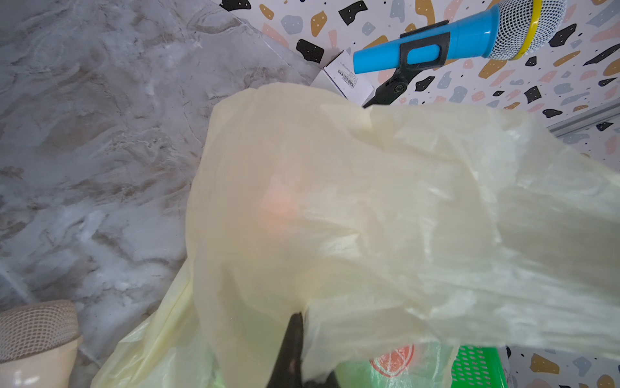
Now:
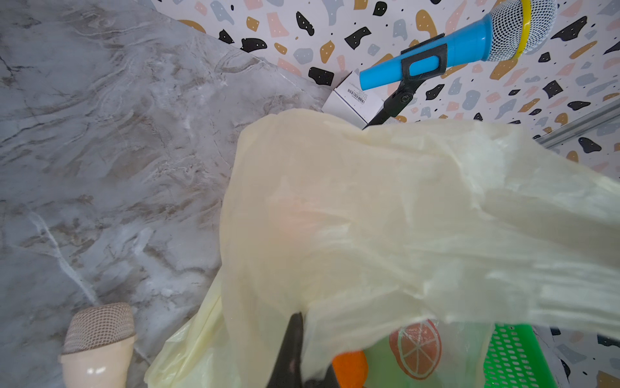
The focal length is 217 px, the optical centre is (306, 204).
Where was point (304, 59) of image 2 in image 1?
[293, 29]
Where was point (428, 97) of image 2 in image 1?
[417, 88]
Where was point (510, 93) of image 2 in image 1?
[494, 94]
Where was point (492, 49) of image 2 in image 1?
[496, 46]
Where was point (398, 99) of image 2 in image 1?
[392, 88]
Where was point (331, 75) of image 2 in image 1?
[321, 51]
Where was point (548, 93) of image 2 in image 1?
[528, 98]
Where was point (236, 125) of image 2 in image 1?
[211, 97]
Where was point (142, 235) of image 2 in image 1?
[91, 219]
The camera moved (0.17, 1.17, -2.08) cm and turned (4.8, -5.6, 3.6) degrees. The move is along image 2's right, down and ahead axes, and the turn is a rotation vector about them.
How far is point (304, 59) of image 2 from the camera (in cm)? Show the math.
In image 1: (293, 29)
Lens distortion: small, but non-square pixels can throw off triangulation
Depth by eye: about 44.9 cm
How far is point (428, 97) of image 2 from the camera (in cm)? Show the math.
In image 1: (417, 88)
Lens distortion: small, but non-square pixels can throw off triangulation
Depth by eye: about 52.4 cm
